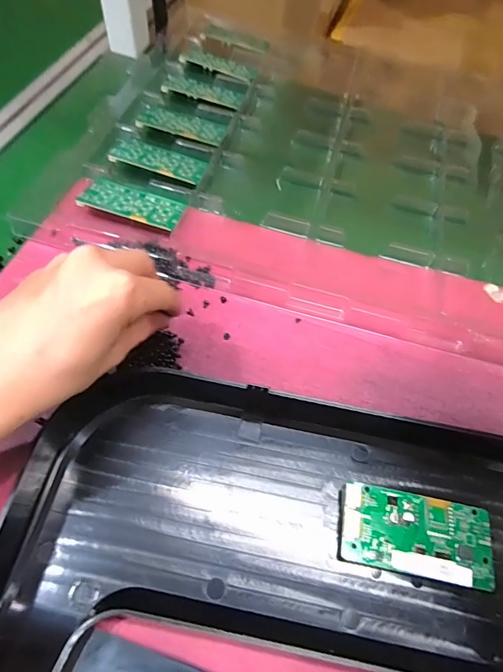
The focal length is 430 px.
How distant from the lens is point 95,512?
277 millimetres

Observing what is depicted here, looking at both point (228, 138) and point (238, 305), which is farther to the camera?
point (228, 138)

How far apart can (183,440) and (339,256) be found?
0.216 m

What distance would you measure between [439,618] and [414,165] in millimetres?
425

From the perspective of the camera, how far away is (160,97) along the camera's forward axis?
1.614 ft

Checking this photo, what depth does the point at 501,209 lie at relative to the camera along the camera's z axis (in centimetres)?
44.9

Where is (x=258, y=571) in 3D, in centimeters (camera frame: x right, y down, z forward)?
(0.4, 14.5, 26.6)

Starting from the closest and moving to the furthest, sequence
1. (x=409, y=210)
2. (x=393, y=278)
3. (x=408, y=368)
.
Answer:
(x=408, y=368), (x=393, y=278), (x=409, y=210)

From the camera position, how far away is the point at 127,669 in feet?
1.304

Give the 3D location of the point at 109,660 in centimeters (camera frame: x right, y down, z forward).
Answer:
(-13.8, 31.7, 42.1)

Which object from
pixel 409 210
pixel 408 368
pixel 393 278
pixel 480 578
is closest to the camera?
pixel 480 578

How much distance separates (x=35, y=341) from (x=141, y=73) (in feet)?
1.435

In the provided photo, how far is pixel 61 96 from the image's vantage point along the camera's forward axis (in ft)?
1.685

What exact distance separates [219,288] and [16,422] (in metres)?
0.204

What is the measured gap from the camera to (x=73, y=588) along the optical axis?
25.4cm

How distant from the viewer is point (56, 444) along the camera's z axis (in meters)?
0.291

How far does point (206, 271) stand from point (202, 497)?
189 millimetres

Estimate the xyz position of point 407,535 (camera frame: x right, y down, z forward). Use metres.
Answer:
(0.099, 0.126, 0.273)

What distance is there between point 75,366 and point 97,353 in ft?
0.044

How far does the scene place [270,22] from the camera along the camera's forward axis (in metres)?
0.870

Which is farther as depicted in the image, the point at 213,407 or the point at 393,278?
the point at 393,278

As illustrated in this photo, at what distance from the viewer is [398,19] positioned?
909 millimetres

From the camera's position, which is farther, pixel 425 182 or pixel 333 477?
pixel 425 182
